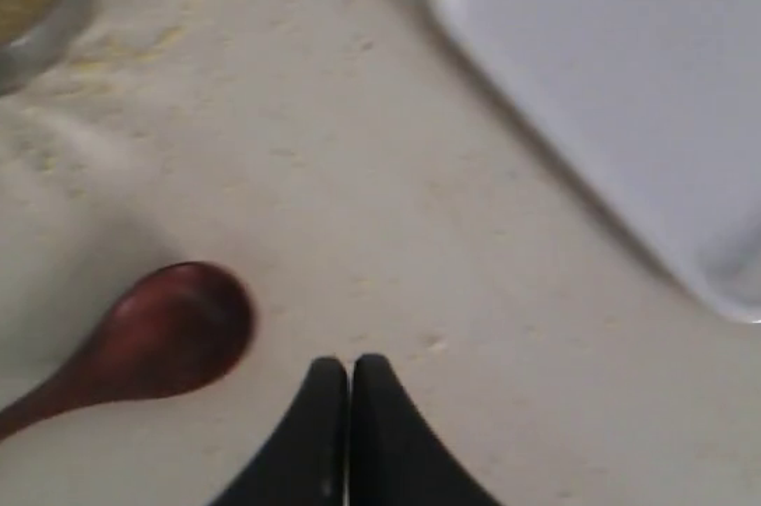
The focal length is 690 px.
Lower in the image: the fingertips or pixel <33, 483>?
pixel <33, 483>
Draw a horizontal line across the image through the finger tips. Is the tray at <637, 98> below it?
no
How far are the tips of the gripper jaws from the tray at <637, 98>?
22.8 cm
